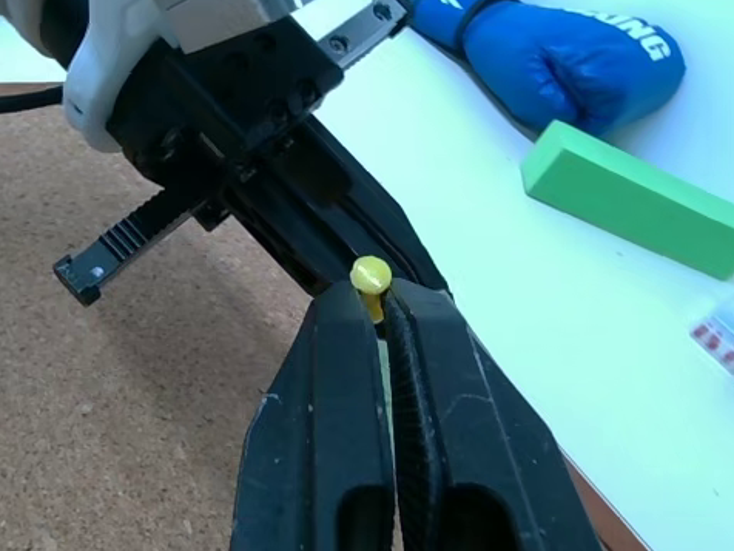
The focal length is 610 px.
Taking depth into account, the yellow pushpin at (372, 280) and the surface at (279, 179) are 69 mm apart.
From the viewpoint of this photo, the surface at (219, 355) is 248 mm away.
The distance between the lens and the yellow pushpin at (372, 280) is 94 mm.
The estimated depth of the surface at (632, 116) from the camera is 596 mm.
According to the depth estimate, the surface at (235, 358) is 251 mm from the camera.
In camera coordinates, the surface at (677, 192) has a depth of 518 mm.
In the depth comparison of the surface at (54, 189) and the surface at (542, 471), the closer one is the surface at (542, 471).
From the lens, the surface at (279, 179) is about 155 mm away.
